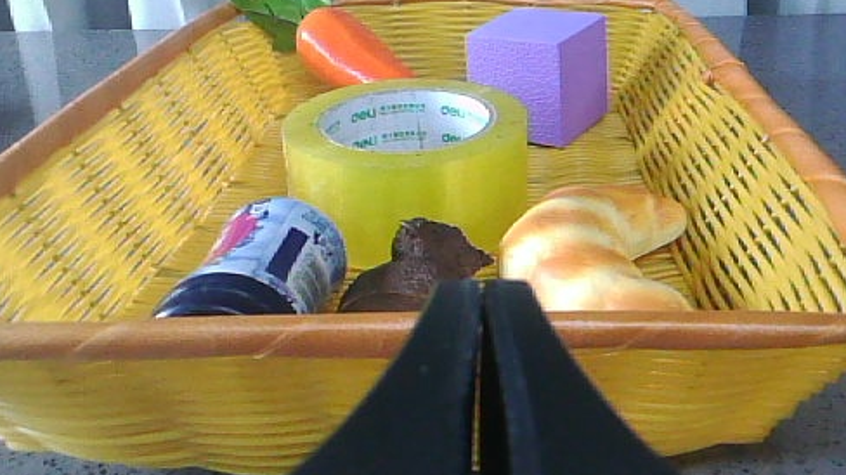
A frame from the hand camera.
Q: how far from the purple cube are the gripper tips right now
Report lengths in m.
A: 0.344
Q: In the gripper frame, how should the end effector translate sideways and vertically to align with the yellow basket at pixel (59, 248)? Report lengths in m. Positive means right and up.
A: (-0.153, -0.074)
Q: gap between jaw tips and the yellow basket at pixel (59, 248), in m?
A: 0.241
